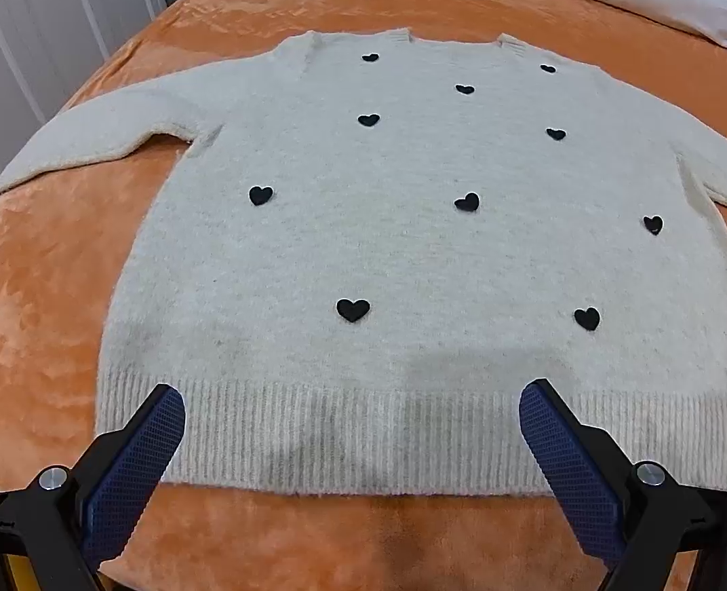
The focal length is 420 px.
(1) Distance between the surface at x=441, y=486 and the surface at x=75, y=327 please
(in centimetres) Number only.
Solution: 27.3
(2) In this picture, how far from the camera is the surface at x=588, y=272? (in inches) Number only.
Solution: 11.1
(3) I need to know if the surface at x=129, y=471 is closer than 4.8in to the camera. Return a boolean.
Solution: True
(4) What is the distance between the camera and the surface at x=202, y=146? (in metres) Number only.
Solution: 0.371
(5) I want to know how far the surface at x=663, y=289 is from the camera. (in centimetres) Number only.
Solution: 27.1
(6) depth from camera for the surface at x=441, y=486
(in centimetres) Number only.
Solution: 20.8
